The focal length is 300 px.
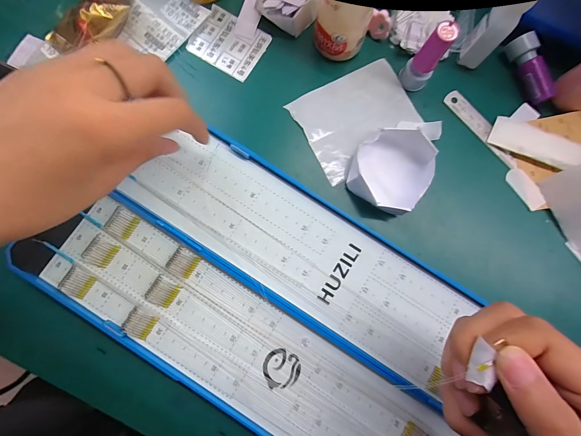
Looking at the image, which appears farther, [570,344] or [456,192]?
[456,192]

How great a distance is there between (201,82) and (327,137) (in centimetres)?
12.2

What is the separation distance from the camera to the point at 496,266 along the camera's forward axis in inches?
9.67

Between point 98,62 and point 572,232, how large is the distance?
36.2cm

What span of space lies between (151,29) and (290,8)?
0.414 ft

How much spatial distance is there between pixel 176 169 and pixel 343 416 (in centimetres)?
23.4

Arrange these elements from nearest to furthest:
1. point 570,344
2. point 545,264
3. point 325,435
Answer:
1. point 570,344
2. point 325,435
3. point 545,264

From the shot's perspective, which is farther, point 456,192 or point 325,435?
point 456,192

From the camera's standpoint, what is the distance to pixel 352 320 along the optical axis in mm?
236

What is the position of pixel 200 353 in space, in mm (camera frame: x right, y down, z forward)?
(-69, 104, 228)

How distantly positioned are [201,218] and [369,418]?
202 millimetres

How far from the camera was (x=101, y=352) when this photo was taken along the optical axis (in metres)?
0.231

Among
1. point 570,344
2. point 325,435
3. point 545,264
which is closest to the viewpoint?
point 570,344

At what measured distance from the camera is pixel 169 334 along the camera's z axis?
0.229 meters

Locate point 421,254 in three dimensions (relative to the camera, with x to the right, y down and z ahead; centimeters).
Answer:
(11.0, 3.1, 25.1)

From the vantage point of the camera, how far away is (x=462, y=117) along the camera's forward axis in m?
0.264

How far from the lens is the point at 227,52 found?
26.7 cm

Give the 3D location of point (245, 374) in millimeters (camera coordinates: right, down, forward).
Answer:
(-34, 120, 227)

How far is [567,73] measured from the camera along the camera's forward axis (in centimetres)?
25.0

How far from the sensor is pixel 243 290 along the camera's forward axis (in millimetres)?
236

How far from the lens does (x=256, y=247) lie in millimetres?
240

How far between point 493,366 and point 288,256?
0.145m

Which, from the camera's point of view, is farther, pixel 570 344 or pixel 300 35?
pixel 300 35
